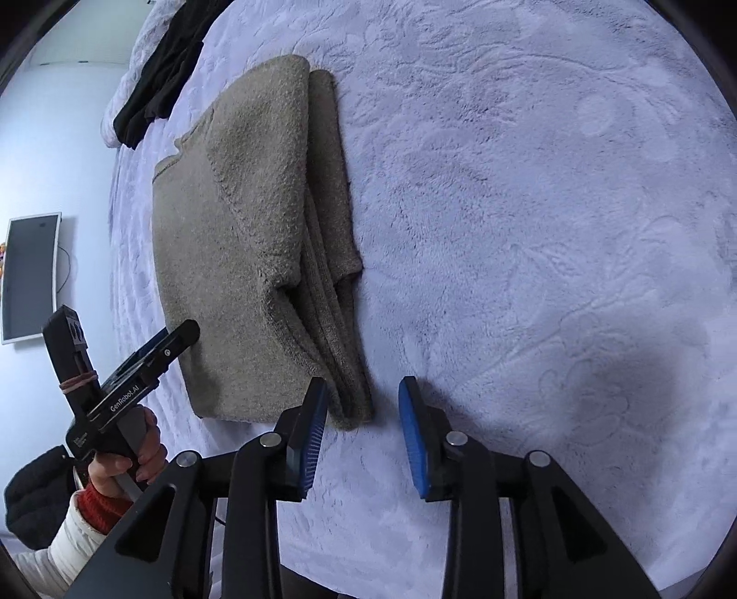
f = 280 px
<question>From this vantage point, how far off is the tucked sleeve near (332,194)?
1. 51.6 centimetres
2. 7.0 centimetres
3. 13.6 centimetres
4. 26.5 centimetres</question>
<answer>3</answer>
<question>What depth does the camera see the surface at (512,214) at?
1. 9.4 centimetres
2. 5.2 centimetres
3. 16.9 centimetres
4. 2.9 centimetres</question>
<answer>1</answer>
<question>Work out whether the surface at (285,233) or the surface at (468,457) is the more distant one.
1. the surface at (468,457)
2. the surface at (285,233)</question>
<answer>2</answer>
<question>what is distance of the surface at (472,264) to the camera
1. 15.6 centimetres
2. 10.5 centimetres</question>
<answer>2</answer>
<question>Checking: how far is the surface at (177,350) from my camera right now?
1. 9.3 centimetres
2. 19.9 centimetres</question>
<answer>2</answer>
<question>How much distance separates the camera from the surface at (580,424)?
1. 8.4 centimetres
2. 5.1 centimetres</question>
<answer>1</answer>
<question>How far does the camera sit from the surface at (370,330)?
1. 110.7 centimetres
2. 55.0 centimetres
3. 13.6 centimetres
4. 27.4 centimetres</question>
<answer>3</answer>
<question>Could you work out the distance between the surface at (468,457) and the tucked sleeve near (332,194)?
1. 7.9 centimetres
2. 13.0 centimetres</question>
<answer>2</answer>
